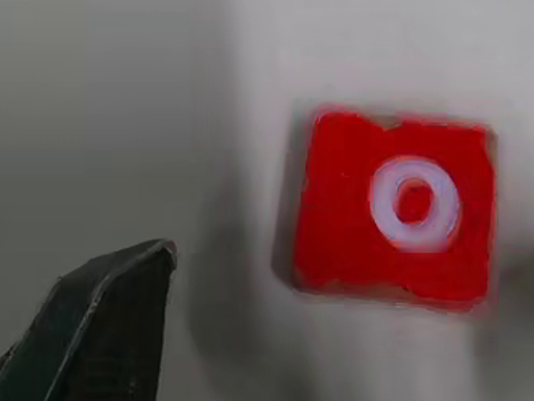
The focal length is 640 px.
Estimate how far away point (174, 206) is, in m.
0.12
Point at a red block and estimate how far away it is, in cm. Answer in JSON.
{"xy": [398, 198], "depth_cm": 10.7}
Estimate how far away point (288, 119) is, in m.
0.12
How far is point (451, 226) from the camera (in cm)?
10.6
